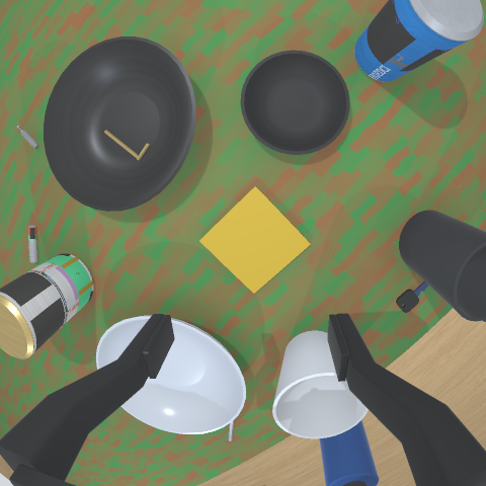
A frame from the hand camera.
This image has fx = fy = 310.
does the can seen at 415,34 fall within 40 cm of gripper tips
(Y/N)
Y

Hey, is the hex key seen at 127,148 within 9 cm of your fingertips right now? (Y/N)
N

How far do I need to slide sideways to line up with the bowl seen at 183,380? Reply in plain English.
Compared with the fingertips, the bowl seen at 183,380 sits off to the side by 10 cm left.

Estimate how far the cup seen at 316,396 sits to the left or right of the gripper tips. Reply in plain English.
The lateral move that lines the hand up with the cup seen at 316,396 is 6 cm right.

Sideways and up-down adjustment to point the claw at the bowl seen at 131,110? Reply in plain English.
Aligning the claw with the bowl seen at 131,110 in the gripper's frame takes 13 cm left and 11 cm up.

